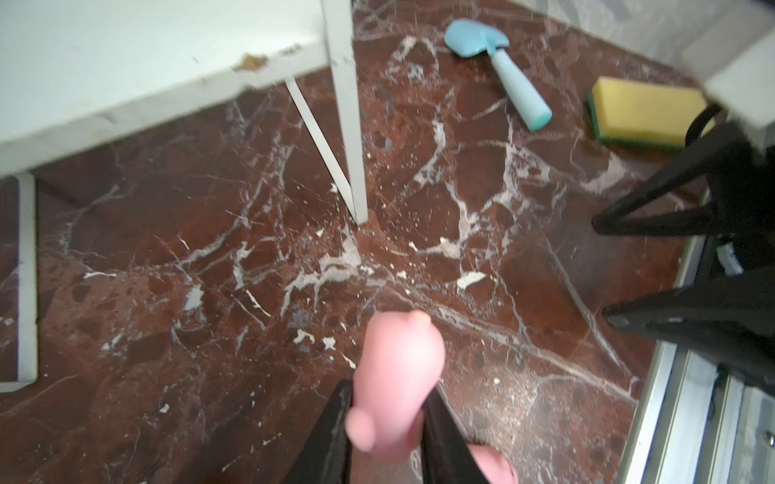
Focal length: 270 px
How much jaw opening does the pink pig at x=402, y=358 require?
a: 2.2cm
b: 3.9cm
a: 2.2cm

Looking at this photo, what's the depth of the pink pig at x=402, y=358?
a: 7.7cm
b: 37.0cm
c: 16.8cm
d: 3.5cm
a: 7.7cm

